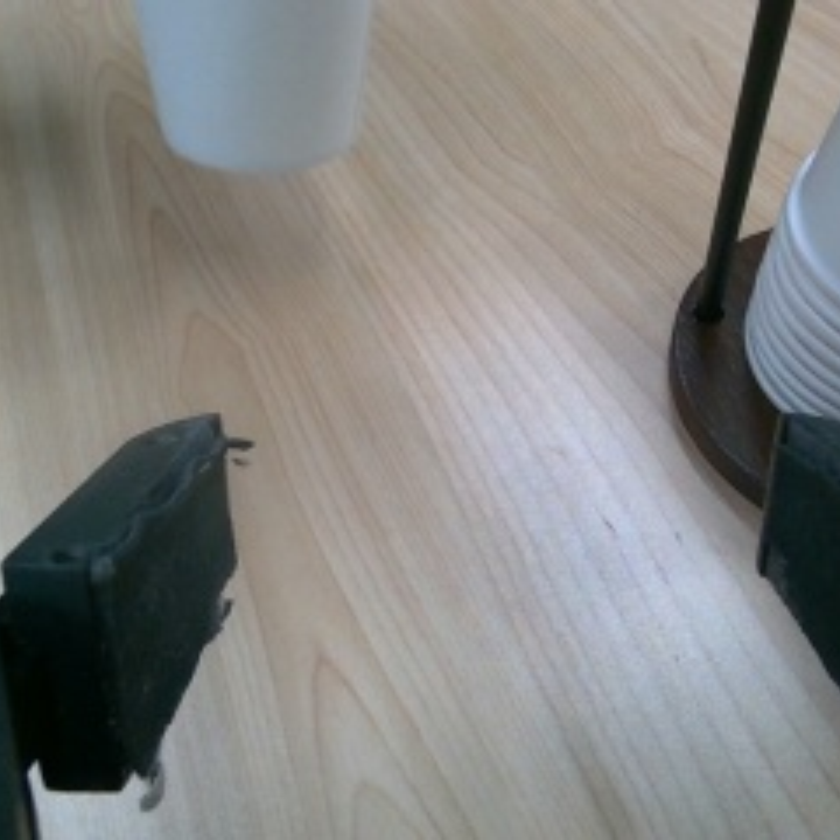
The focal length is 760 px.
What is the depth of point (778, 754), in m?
0.163
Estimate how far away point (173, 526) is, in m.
0.078
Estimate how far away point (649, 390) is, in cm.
21.8
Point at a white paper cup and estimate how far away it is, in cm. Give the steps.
Location: (253, 61)
Edge pixels: (152, 85), (362, 85)
Size in pixels = 362 - 152 = 210 px
Physical size ≈ 5.4 cm
Distance = focal length * physical size / size in pixels = 760 * 5.4 / 210 = 19.5 cm
